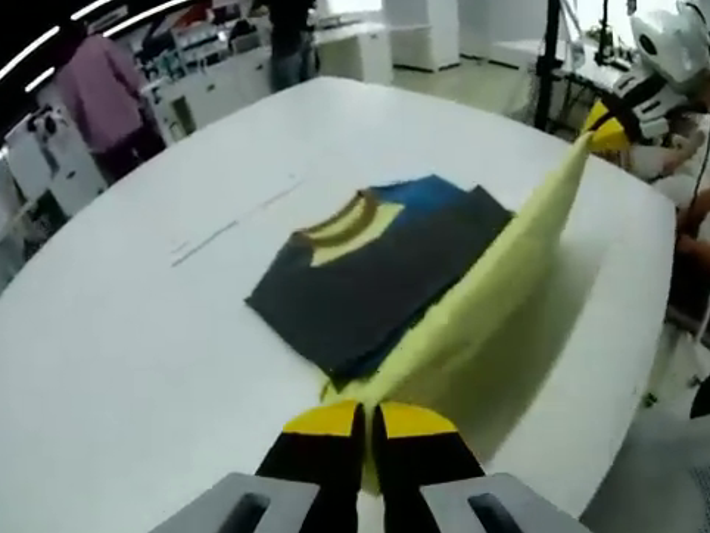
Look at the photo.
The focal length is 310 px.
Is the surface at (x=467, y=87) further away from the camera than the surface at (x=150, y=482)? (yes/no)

yes

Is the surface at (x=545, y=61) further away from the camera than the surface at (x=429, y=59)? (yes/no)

no

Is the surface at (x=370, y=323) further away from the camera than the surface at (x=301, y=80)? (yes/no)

no

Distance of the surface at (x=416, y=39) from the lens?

about 318 cm

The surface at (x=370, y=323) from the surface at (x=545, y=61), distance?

about 81 cm

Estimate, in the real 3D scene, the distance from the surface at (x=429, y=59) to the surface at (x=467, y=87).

about 84 cm

